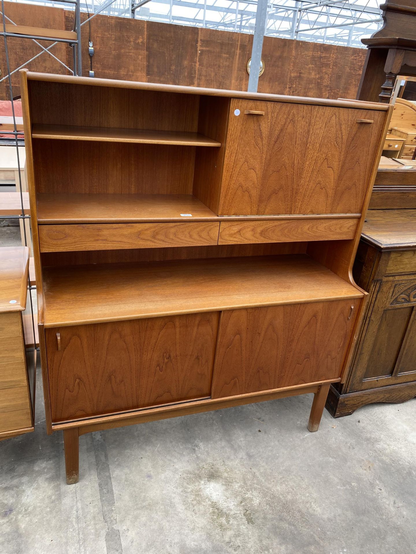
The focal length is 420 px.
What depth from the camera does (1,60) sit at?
5.92 meters

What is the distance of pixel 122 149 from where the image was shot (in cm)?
182

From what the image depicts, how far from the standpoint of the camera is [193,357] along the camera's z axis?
1777 mm

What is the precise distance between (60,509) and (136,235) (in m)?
1.15

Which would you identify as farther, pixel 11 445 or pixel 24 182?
pixel 24 182

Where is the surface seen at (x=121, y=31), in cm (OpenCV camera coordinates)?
(-138, -391, 662)

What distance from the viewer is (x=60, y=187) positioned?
179 cm

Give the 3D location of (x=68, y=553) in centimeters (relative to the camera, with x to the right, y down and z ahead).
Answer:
(-51, 102, 153)

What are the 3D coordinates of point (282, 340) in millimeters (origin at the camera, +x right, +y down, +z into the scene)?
(342, 290, 1903)

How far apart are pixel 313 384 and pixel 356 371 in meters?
0.32

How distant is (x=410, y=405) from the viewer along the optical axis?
2.50m

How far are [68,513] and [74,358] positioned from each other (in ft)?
2.16

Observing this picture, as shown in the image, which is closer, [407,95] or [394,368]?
[394,368]

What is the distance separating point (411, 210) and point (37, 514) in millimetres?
2453

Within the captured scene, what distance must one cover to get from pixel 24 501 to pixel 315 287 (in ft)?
5.08

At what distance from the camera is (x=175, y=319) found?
1.66m

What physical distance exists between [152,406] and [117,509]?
0.43 meters

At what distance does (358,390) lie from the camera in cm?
233

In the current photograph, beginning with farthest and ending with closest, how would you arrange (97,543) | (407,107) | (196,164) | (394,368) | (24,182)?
1. (407,107)
2. (24,182)
3. (394,368)
4. (196,164)
5. (97,543)

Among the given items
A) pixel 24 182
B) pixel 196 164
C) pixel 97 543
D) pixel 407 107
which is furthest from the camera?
pixel 407 107

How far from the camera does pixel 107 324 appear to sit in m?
1.56

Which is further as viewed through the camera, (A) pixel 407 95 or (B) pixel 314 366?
(A) pixel 407 95

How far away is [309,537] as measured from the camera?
1.68 m
